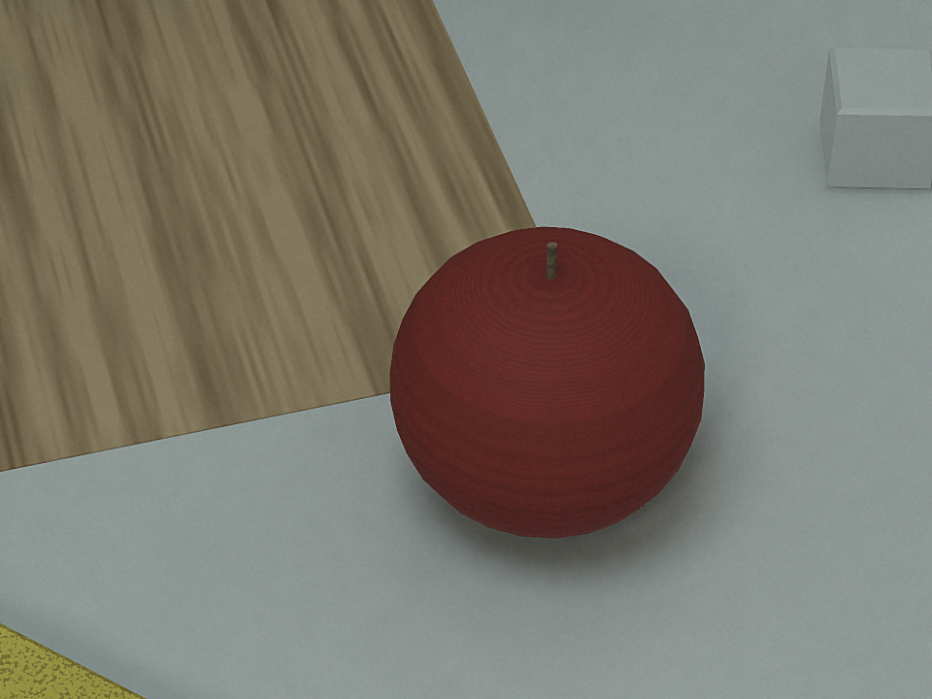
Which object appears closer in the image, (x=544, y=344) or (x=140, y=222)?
(x=544, y=344)

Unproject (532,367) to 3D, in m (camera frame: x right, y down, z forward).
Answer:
(0.016, 0.004, 0.639)

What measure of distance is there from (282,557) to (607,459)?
0.09 meters

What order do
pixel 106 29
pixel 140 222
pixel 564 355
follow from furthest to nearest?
pixel 106 29 > pixel 140 222 > pixel 564 355

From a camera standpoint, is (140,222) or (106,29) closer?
(140,222)

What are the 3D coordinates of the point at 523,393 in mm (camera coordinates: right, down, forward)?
(14, 11, 639)

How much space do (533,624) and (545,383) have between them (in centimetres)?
6.8

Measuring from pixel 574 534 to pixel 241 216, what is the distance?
0.17 meters

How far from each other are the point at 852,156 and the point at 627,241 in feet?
0.23

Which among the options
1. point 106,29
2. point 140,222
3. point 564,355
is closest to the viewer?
point 564,355

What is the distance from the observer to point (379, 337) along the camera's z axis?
741 millimetres

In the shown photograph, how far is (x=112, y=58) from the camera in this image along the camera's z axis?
0.83m

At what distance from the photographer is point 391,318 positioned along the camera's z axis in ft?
2.45

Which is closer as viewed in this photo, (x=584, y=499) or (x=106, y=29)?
(x=584, y=499)

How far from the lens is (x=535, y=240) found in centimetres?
66.4

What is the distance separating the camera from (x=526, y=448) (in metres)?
0.64

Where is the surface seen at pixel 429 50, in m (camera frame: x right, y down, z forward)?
(-0.011, -0.093, 0.831)

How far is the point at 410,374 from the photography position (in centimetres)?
65.7

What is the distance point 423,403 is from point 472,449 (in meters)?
0.02

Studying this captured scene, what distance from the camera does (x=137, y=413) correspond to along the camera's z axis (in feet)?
2.36

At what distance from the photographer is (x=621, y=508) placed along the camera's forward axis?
66.1 cm

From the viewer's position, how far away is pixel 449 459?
2.140 feet

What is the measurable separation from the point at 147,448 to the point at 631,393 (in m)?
0.14
